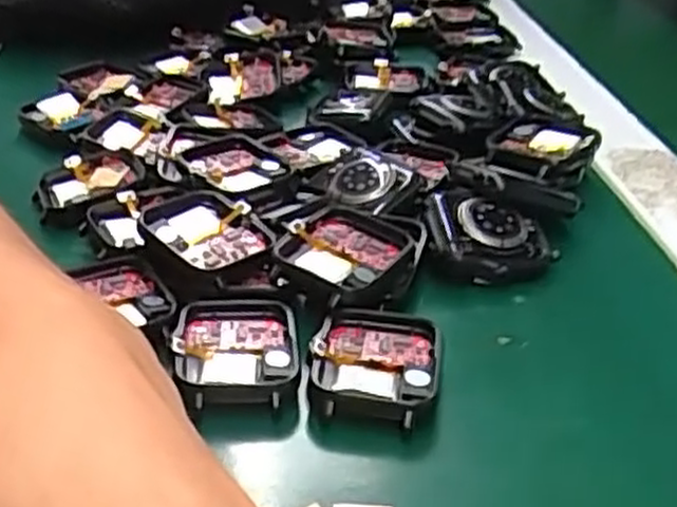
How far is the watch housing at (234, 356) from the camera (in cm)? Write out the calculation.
Opposite edges: (170, 355), (300, 355)
Real size: about 4.0 cm
Size in the image = 300 - 170 = 130 px
Focal length: about 830 px
Depth = focal length * real size / size in the image = 830 * 4.0 / 130 = 25.5 cm
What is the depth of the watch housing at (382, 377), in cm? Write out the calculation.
Opposite edges: (308, 369), (440, 369)
Real size: about 3.9 cm
Size in the image = 440 - 308 = 132 px
Depth = focal length * real size / size in the image = 830 * 3.9 / 132 = 24.5 cm
